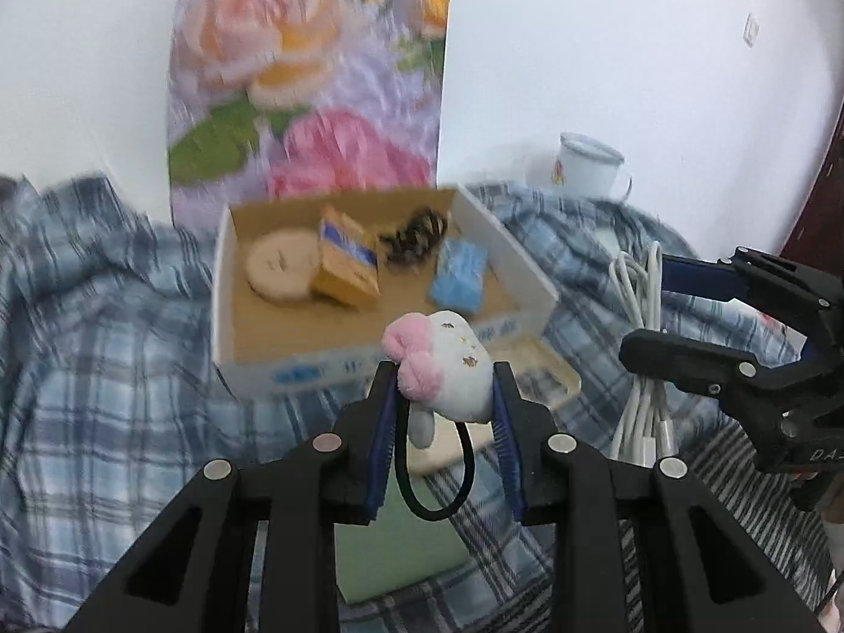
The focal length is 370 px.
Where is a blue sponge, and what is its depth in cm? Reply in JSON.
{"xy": [460, 274], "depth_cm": 28.4}
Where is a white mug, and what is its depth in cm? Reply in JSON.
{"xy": [587, 168], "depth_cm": 48.9}
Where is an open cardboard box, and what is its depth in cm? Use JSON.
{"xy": [229, 255], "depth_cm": 27.2}
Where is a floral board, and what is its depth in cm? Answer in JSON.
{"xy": [305, 86], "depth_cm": 31.9}
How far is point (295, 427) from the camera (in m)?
0.202
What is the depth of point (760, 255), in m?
0.156
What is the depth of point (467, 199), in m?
0.372
